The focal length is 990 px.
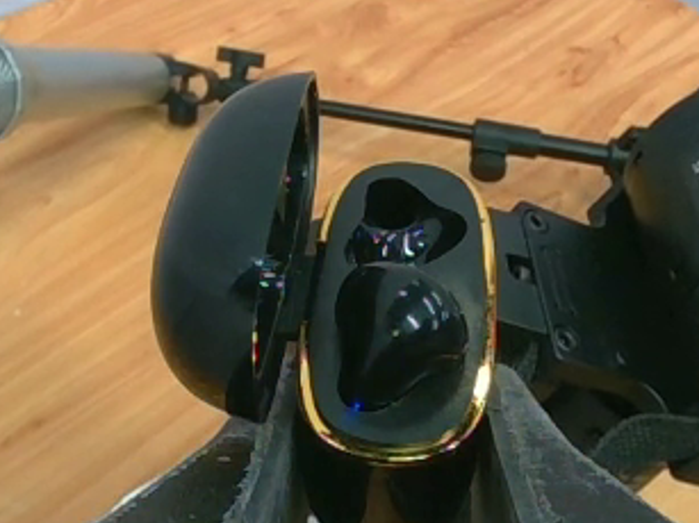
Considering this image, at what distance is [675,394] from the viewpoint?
22.5 centimetres

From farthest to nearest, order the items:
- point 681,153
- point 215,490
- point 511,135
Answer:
point 511,135
point 681,153
point 215,490

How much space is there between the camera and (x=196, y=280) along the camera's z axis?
10.3 cm

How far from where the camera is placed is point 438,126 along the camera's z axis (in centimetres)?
58.5

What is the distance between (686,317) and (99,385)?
0.330 metres

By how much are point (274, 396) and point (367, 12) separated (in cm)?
64.0

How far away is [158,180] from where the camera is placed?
576mm

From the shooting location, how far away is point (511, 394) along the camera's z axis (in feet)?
0.419

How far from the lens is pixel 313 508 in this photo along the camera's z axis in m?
0.124

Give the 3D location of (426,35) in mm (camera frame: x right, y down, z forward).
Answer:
(58, -165, 717)

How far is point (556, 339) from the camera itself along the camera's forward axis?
0.228 metres

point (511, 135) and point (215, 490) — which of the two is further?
point (511, 135)

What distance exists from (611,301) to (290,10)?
517mm

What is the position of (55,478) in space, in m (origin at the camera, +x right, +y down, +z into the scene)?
(-0.130, 0.097, 0.445)

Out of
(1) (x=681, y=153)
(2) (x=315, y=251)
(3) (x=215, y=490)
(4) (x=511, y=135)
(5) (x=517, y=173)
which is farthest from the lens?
(5) (x=517, y=173)

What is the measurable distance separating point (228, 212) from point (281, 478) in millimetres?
29

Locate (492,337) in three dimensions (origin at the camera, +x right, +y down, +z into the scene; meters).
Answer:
(0.018, 0.009, 0.120)

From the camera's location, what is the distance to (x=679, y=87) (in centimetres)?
73.0

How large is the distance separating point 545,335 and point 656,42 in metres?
0.606

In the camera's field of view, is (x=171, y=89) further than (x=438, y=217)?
Yes

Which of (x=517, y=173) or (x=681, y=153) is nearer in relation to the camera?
(x=681, y=153)

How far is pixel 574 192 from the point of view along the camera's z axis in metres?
0.625

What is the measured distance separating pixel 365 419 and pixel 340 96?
0.559m
